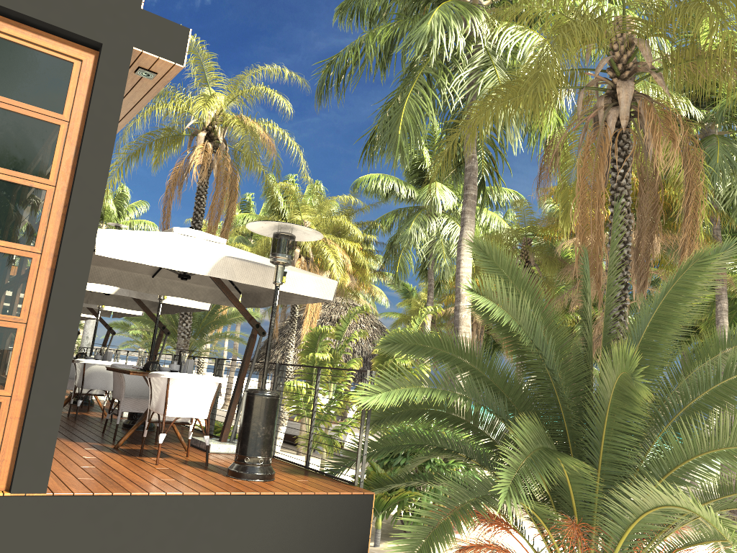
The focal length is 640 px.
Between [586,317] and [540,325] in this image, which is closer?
[540,325]

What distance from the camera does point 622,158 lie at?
8976 mm

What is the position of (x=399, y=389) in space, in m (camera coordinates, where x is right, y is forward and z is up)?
(0.27, 5.71, -1.12)

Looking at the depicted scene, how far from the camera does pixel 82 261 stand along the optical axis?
414cm

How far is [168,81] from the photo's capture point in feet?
16.1

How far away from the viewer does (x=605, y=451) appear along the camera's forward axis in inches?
243

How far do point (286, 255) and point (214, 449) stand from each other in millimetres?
2374

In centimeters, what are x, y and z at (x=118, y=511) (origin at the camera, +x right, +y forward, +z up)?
(-162, 414, -160)

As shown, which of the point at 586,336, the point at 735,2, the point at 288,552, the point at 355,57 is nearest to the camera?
the point at 288,552

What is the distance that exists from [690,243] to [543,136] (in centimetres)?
924

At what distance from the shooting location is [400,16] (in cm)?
1786

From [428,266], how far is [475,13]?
61.5ft

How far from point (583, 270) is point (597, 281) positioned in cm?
94

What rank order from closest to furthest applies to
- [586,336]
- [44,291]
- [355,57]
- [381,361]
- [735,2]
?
[44,291], [586,336], [735,2], [381,361], [355,57]

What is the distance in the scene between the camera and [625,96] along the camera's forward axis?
8807mm

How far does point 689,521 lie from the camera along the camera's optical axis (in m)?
6.26

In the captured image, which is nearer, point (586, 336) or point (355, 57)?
point (586, 336)

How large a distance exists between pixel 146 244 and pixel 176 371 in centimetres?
157

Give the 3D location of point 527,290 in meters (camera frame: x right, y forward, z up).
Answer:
(1.68, 6.71, -0.28)

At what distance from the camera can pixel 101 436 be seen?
6893 mm

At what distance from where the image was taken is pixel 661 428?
594 centimetres

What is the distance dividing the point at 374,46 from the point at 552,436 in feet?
36.0
